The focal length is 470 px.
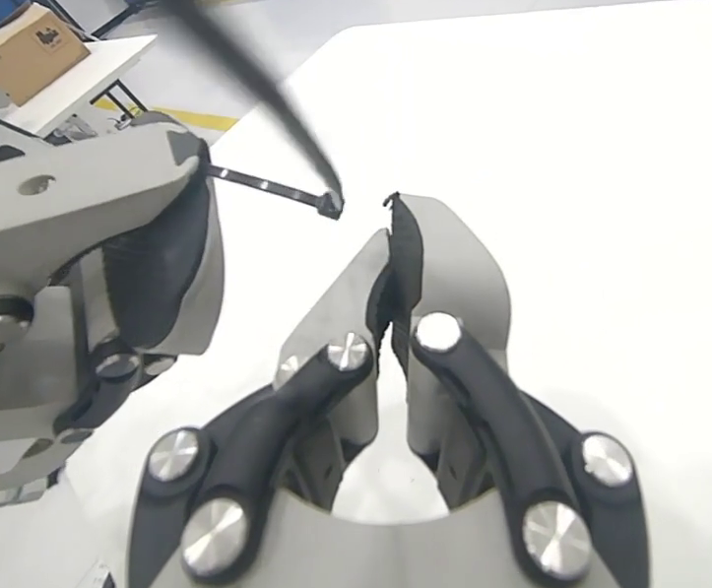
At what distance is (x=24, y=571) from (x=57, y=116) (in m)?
1.147

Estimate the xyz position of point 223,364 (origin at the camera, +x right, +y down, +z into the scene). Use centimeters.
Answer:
(-9.3, 4.8, 35.2)

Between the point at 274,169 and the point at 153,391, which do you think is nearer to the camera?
the point at 153,391

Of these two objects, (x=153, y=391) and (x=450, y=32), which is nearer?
(x=153, y=391)

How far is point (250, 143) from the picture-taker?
0.532 m

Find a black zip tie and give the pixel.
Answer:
[266, 187]

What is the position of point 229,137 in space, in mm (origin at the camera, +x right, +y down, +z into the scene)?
(-154, -206, 568)

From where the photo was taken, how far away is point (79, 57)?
146.5 cm

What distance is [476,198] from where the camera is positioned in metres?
0.319

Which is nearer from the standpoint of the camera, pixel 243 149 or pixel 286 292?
pixel 286 292

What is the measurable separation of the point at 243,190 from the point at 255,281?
0.139m

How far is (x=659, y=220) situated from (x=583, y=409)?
0.124m

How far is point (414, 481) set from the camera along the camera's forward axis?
23.9 centimetres

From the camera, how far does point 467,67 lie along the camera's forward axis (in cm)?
41.7

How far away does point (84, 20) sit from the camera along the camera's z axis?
4297 mm

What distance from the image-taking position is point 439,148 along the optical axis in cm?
37.0

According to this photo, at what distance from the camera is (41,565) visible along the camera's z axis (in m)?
1.220

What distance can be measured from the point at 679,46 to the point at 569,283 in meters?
0.232
